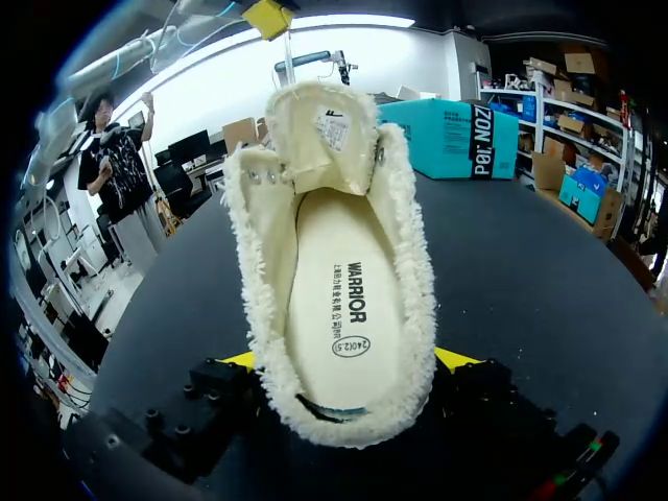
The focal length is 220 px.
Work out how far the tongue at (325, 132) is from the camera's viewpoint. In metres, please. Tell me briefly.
Estimated at 0.118 m.

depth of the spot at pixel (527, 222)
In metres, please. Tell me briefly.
Roughly 0.211 m from the viewpoint.

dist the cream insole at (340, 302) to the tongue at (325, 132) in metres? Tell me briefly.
Looks like 0.103 m.

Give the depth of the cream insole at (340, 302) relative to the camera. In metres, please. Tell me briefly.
About 0.111 m from the camera.

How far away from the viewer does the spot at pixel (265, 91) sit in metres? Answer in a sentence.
The spot at pixel (265, 91) sits about 2.041 m away.

